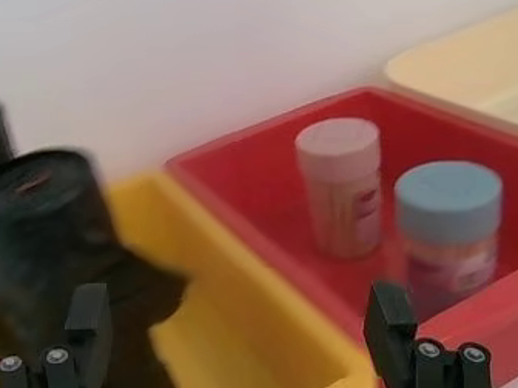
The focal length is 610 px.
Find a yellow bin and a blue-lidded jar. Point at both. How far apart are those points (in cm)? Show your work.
Yellow bin: pixel (253, 354), depth: about 34.4 cm
Blue-lidded jar: pixel (447, 200), depth: about 29.3 cm
Gap in the image plane: about 12.4 cm
Depth gap = 34.4 - 29.3 = 5.1 cm
Total distance = sqrt(gap in the image plane^2 + depth gap^2) = sqrt(12.4^2 + 5.1^2) = 13.4 cm
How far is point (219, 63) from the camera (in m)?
0.464
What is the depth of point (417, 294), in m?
0.326
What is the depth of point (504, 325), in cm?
24.9
